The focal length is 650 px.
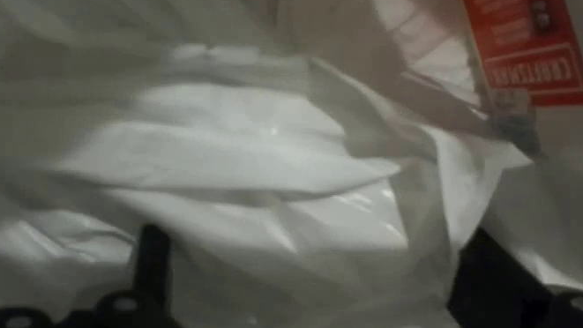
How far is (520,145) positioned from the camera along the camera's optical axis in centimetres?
16.2

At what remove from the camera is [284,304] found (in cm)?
16.1

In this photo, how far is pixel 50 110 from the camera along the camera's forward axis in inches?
5.93

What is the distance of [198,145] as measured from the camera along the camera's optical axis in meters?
0.154

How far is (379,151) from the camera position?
6.40 inches

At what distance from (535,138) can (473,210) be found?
0.021 m

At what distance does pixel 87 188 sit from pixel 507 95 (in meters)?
0.101

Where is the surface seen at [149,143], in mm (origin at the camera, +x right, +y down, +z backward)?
(-34, -5, -151)

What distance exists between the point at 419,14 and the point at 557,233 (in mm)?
61

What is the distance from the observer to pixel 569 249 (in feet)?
0.525

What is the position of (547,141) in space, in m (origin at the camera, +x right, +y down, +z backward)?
(0.055, -0.005, -0.151)

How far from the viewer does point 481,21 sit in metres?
0.160

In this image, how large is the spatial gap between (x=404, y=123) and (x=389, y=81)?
0.045 feet

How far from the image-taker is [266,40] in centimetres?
16.1

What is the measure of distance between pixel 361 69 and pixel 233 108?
0.115ft

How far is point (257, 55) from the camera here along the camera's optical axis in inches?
6.25

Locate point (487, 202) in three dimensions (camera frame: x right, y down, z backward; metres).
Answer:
(0.045, 0.009, -0.162)
